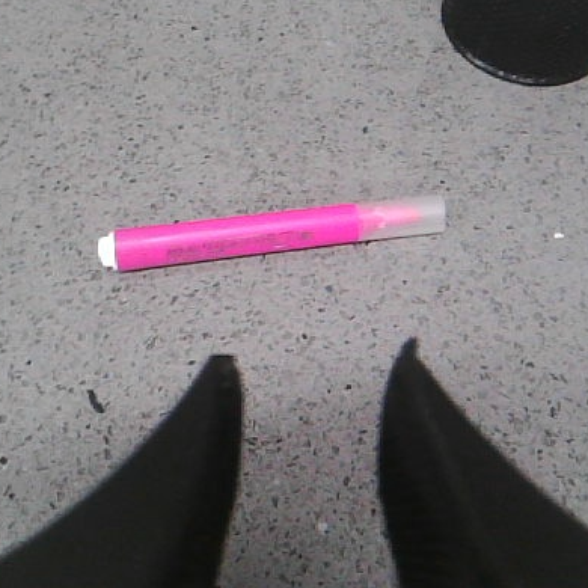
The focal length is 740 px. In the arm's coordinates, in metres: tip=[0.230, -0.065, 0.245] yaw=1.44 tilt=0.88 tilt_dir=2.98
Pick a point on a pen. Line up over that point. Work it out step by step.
Pen: pixel (153, 246)
Going straight down, the gripper lands at: (278, 520)
Error right in the picture ≈ -0.051 m
Error up in the picture ≈ 0.090 m
Picture right, in the arm's axes = (cos(yaw), sin(yaw)) = (cos(1.44), sin(1.44)) = (0.130, 0.991)
Picture up, in the arm's axes = (-sin(yaw), cos(yaw)) = (-0.991, 0.130)
Move = error right · picture right + error up · picture up = -0.051 · (0.130, 0.991) + 0.090 · (-0.991, 0.130) = (-0.096, -0.039) m
New position = tip + move = (0.230, -0.065) + (-0.096, -0.039) = (0.134, -0.104) m
Length of the move = √((-0.096)² + (-0.039)²) = 0.104 m
Lined up before the move (within 0.02 m)? 0.104 ≥ 0.02, so no
